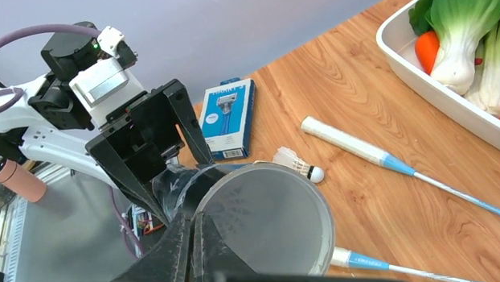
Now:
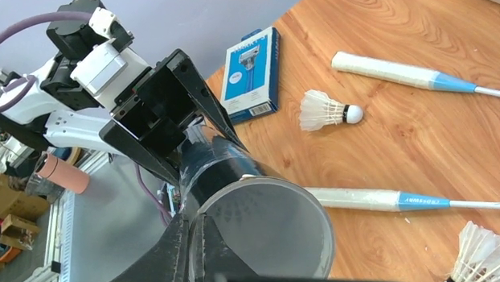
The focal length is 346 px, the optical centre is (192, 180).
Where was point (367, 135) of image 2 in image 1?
[326, 195]
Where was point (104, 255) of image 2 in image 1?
[56, 271]
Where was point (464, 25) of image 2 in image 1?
[408, 117]
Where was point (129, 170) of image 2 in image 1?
[91, 187]
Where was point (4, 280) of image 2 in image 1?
out of view
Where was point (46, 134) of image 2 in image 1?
[21, 147]
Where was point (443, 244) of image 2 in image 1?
out of view
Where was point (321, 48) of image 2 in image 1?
[292, 108]
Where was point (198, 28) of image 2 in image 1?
[181, 64]
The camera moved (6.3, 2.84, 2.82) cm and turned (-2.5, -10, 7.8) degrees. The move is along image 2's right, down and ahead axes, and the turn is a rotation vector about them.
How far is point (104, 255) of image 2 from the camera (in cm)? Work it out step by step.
Same point in image 1: (56, 271)
Lens distortion: small
Corrected for the turn = (56, 271) rotated by (2.5, 10, -7.8) degrees = (134, 264)
Shift in x = 134 - 104 = 30 px
Pixels from centre = 134 - 192 = -58 px
Depth = (focal length * move right - pixels from centre * move ahead) / shift = (346 * 6.3 - (-58) * 2.82) / 30 = (2179.8 - (-163.56)) / 30 = 2343.36 / 30 = 78.1 cm
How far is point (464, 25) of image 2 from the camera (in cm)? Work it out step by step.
Same point in image 1: (408, 117)
Lens distortion: small
Corrected for the turn = (408, 117) rotated by (2.5, 10, -7.8) degrees = (492, 54)
Shift in y = 54 - 25 = 29 px
Pixels from centre = 54 - 180 = -126 px
Depth = (focal length * move down - pixels from centre * move ahead) / shift = (346 * 2.84 - (-126) * 2.82) / 29 = (982.64 - (-355.32)) / 29 = 1337.96 / 29 = 46.1 cm
